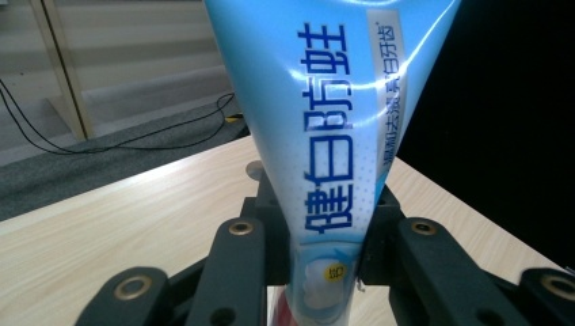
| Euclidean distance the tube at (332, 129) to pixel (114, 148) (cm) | 156 |
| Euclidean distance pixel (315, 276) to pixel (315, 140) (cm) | 4 |
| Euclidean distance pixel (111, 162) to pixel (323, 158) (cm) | 149 |
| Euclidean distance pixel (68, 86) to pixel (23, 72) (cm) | 15 |
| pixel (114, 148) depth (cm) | 138 |
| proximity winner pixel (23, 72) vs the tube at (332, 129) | tube at (332, 129) |
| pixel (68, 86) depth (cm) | 121 |
